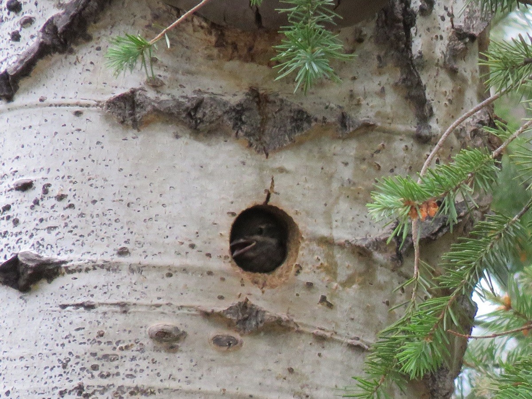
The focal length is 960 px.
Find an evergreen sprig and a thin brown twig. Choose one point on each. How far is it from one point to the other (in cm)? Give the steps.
Evergreen sprig: pixel (433, 189), depth ≈ 54.9 cm
Thin brown twig: pixel (454, 127), depth ≈ 58.4 cm
Difference in the image plane ≈ 4.2 cm
Depth difference = 58.4 − 54.9 = 3.5 cm
Straight-line distance = √(difference in the image plane² + depth difference²) = √(4.2² + 3.5²) = 5.5 cm
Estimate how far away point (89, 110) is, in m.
0.614
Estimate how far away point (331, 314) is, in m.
0.606
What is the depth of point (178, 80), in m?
0.623
